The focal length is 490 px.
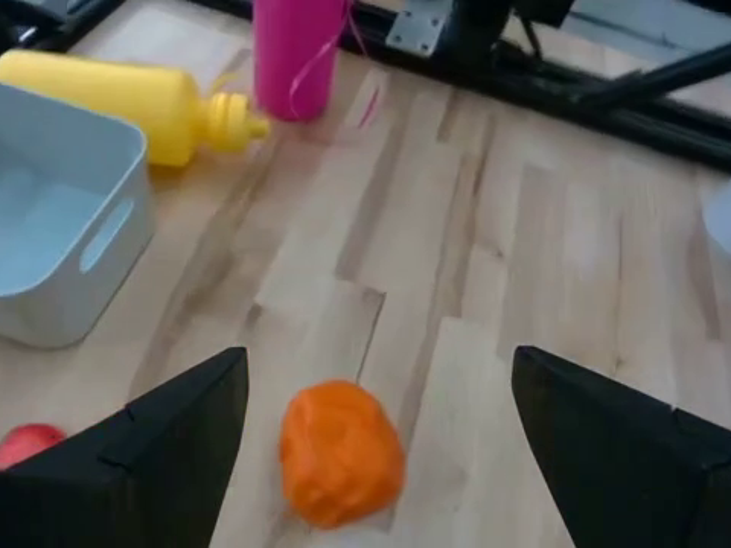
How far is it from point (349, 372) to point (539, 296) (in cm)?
16.8

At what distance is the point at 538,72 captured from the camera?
21.13 inches

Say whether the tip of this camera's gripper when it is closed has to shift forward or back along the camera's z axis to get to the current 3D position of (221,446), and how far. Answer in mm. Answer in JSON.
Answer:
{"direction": "back", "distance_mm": 23}

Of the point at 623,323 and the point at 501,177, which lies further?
the point at 501,177

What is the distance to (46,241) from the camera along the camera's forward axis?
1.106ft

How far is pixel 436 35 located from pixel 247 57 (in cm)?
20.0

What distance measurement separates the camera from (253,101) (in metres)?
0.459

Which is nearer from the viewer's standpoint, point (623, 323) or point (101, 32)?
point (623, 323)

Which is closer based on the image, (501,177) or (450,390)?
(450,390)

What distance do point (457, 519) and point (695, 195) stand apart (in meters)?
0.404

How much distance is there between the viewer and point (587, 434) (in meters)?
0.082

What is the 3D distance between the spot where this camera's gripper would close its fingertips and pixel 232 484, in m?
0.212

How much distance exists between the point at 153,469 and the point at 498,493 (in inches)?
11.30

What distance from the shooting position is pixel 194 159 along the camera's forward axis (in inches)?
16.01

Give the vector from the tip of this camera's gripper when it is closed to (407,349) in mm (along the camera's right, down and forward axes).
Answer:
(24, 32, 237)

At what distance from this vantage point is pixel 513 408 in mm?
337

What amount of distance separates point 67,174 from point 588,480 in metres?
0.390

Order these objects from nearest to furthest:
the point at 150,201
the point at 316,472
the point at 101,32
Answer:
1. the point at 316,472
2. the point at 150,201
3. the point at 101,32

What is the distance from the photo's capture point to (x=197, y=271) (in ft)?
1.147

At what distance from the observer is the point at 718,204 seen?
1.526ft

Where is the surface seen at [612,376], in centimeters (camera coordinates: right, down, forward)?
(17.9, 7.5, 36.5)

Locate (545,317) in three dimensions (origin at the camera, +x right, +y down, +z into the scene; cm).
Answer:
(13.7, 3.3, 38.4)

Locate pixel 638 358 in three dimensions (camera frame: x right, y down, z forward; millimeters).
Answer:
(204, 63, 378)

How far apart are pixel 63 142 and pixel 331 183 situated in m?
0.202

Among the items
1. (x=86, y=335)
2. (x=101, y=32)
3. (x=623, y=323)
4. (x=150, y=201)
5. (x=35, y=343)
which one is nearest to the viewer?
(x=35, y=343)

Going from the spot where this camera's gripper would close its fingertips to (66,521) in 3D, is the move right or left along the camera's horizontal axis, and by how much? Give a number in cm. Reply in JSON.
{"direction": "left", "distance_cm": 3.3}

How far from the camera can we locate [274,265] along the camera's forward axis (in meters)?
0.364
